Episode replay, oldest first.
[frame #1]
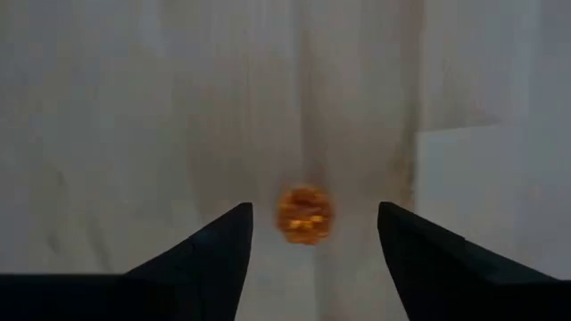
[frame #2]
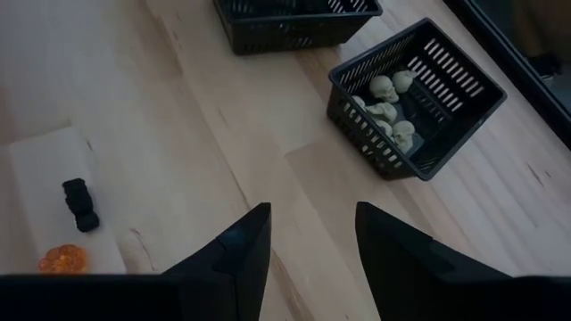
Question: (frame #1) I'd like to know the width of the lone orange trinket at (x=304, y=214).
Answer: The real width of the lone orange trinket at (x=304, y=214) is roughly 22 millimeters.

